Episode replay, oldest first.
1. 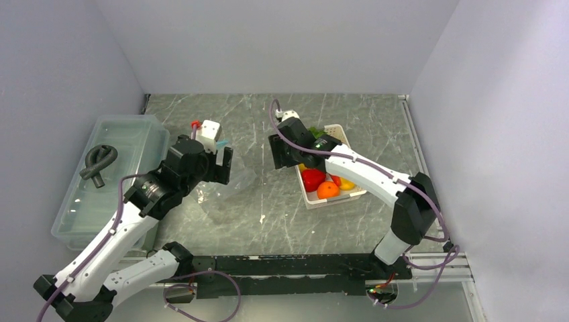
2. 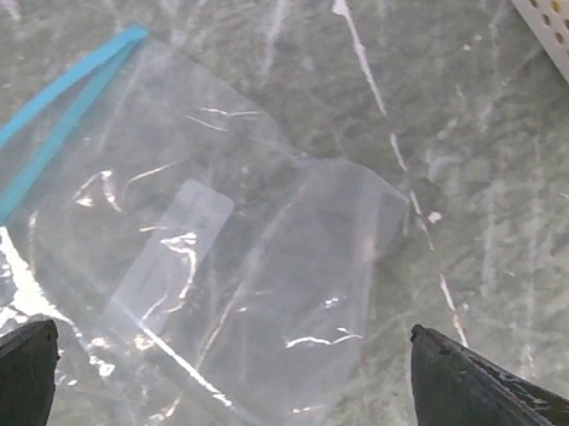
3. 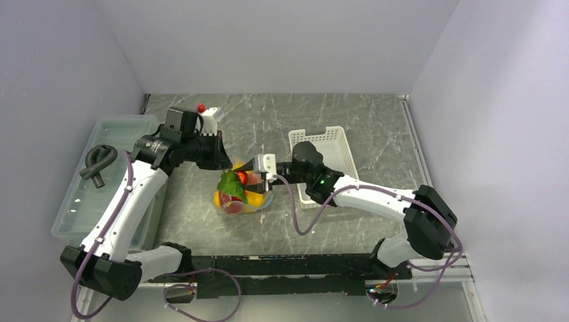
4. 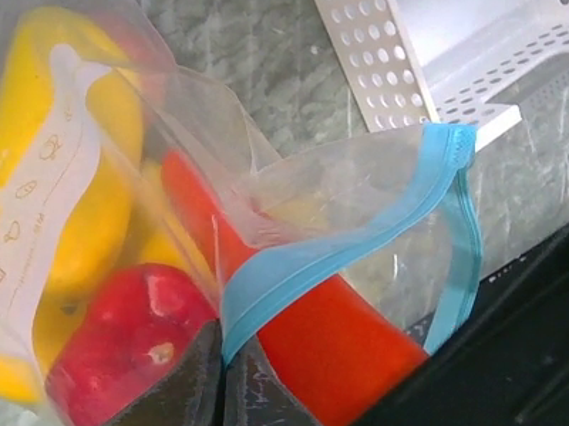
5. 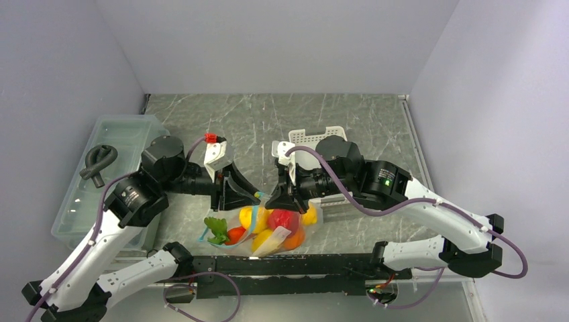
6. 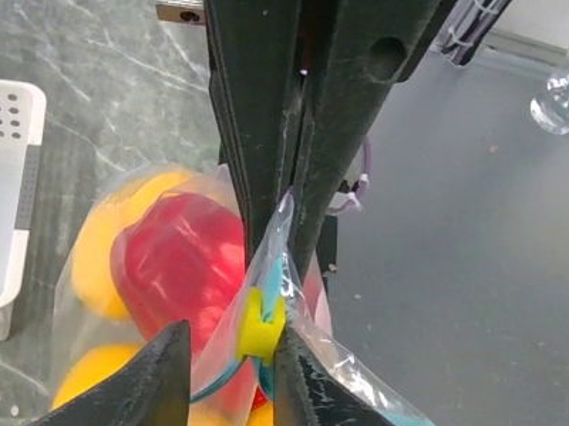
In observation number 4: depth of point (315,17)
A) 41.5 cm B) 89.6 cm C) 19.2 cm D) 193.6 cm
A
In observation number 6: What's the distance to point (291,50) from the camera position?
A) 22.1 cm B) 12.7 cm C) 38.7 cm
B
